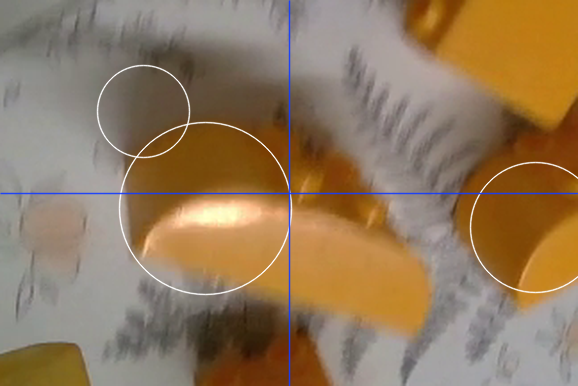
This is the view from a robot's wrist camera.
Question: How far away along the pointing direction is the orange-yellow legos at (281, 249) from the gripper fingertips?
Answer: Close to 3.4 centimetres.

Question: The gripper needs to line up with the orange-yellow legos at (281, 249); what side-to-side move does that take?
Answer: Should be 1.5 centimetres left.

